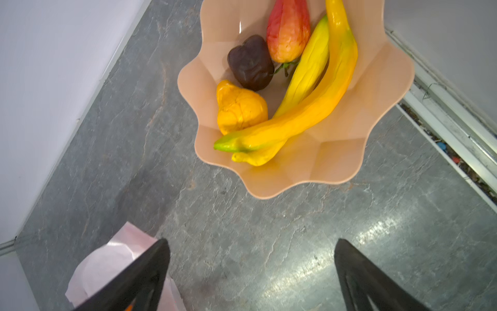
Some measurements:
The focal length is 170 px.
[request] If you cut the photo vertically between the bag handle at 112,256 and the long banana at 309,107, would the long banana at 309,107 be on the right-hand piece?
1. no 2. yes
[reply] 2
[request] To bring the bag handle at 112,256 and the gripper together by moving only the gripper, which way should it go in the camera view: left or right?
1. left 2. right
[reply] 1
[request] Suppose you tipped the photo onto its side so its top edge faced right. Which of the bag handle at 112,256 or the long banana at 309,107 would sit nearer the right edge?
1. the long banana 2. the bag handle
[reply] 1
